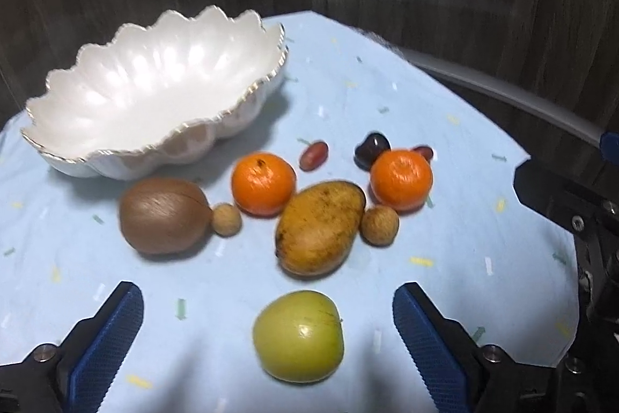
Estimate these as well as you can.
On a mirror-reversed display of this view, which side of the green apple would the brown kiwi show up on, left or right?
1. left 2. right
2. right
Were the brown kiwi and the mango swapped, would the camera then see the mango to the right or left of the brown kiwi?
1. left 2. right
1. left
